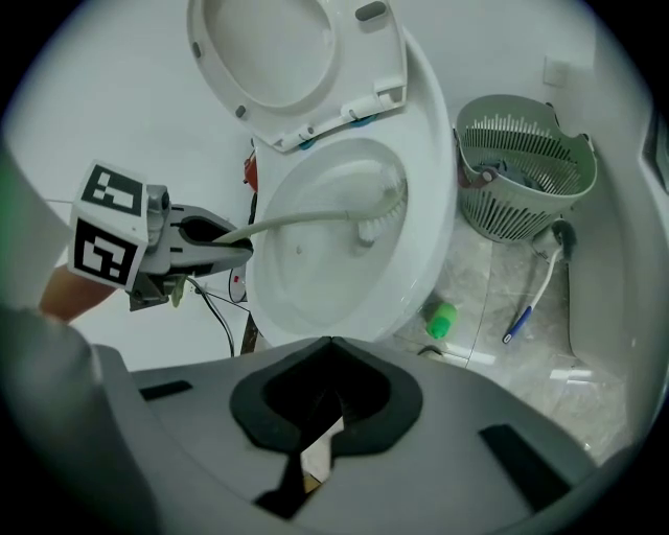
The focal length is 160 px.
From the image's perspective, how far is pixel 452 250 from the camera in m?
0.450

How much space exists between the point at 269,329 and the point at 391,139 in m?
0.355

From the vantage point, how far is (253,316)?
10.82 inches

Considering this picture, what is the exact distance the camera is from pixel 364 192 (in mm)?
353

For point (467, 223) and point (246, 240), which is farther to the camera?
point (467, 223)

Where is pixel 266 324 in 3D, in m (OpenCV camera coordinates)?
(-0.116, 0.105, 0.251)

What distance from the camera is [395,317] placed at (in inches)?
5.72

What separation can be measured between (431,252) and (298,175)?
13.30 inches

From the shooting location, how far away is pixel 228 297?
0.757 m

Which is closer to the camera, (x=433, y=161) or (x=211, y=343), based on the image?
(x=433, y=161)

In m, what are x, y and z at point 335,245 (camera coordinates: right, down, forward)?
(0.004, -0.050, 0.429)

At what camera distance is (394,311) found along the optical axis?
0.145 metres

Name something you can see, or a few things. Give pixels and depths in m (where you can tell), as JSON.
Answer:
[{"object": "brush", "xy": [371, 217]}, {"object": "green bottle", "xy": [442, 318], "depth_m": 0.262}, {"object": "bowl", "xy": [418, 219], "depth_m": 0.150}]

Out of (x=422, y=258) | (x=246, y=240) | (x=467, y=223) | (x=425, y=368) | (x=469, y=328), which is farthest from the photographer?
(x=467, y=223)

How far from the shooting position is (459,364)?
362 mm

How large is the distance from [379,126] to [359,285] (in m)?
0.284

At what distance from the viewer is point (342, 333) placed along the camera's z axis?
0.557 ft

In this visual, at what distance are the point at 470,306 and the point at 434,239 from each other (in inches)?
17.20
